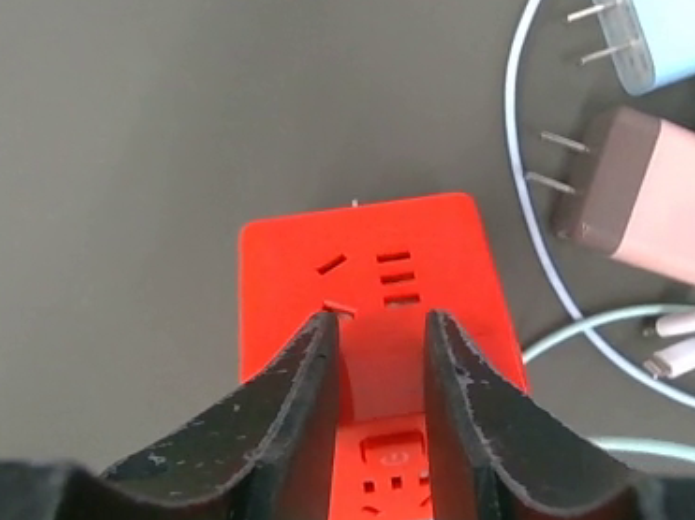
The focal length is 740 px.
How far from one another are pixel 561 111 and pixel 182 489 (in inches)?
7.28

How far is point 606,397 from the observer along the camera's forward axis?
228mm

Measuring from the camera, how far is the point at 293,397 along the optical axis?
0.323ft

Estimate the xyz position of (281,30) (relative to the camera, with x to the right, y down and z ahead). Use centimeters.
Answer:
(-1.9, -6.9, 21.9)

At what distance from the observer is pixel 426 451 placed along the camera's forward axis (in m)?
0.15

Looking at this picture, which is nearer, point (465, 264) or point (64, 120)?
point (465, 264)

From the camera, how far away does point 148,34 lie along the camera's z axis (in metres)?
0.22

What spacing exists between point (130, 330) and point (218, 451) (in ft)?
0.50

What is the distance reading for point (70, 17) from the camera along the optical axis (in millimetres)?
218

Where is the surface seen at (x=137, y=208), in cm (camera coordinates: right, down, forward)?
(-6.2, -1.5, 22.3)

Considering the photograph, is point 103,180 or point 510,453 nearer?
point 510,453

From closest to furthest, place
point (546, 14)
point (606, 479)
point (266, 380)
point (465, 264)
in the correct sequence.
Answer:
point (606, 479) < point (266, 380) < point (465, 264) < point (546, 14)

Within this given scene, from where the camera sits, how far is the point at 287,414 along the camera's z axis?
0.09m

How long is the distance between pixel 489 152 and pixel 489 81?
0.071 feet

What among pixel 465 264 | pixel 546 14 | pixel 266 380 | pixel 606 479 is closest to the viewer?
pixel 606 479

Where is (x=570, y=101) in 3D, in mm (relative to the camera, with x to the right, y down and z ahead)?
(69, -49, 221)

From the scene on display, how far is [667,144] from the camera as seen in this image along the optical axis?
0.640ft

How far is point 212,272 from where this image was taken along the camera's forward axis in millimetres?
224

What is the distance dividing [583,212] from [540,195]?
2.4cm

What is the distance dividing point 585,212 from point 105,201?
5.50 inches

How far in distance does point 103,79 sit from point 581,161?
0.470 ft

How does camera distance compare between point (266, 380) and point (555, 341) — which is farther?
point (555, 341)

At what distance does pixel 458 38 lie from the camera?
0.719ft
